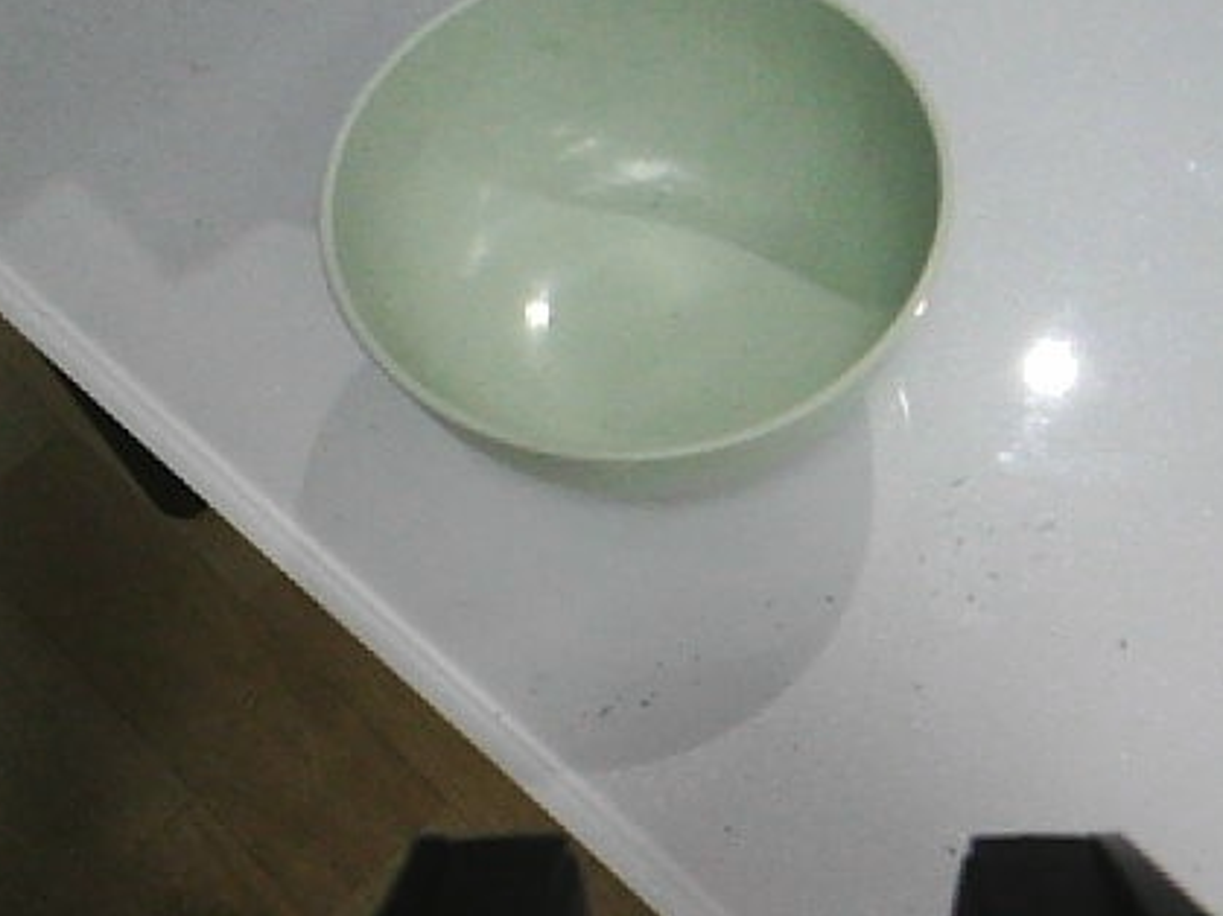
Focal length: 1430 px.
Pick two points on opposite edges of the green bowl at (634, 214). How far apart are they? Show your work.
Physical size ~ 12.7 cm
Opposite edges: (325, 207), (938, 207)
Size in the image = 938 - 325 = 613 px
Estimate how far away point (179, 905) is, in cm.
113.6
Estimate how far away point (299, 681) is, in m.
1.206
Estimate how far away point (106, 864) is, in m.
1.152
